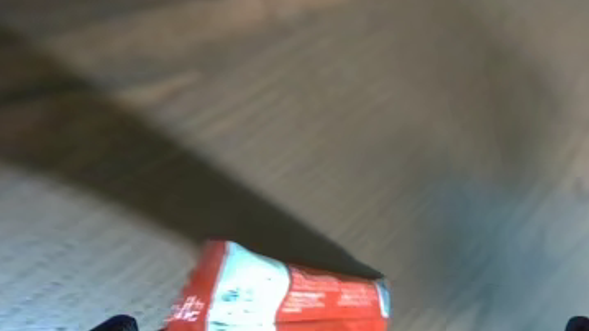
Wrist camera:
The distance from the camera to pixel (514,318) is thirty-one centimetres.
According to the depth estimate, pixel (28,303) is fourteen centimetres from the camera.
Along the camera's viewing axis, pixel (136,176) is sixteen centimetres out.
